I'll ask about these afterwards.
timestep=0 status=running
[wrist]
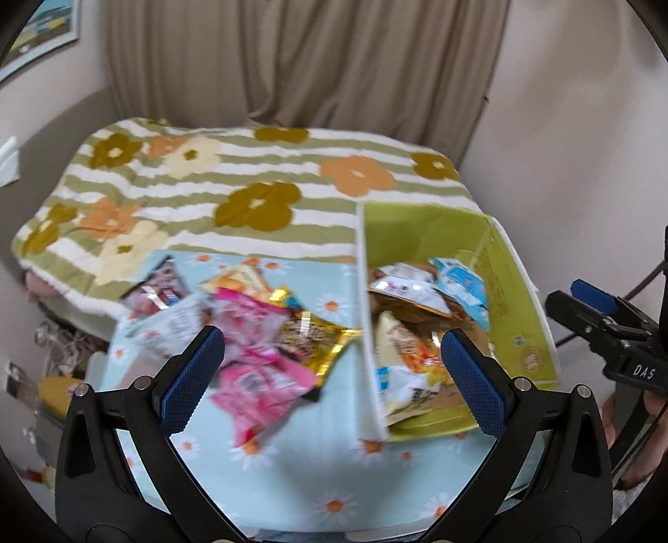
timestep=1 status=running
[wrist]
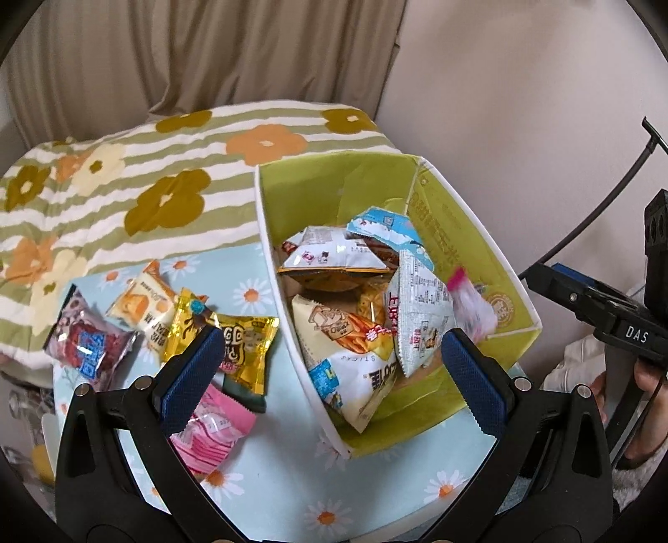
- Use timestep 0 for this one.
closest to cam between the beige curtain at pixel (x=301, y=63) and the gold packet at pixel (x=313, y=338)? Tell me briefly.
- The gold packet.
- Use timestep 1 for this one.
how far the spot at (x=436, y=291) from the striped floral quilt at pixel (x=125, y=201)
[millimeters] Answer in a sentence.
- That's roughly 849 mm.
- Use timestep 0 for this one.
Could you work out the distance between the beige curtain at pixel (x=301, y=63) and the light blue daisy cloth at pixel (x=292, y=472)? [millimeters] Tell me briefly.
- About 1436 mm apart.
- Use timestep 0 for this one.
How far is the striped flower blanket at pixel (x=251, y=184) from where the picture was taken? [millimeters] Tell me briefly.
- Depth: 859 mm.
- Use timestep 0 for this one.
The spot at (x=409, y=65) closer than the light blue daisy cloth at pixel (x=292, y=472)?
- nope
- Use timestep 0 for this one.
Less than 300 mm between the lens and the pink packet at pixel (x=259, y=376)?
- yep
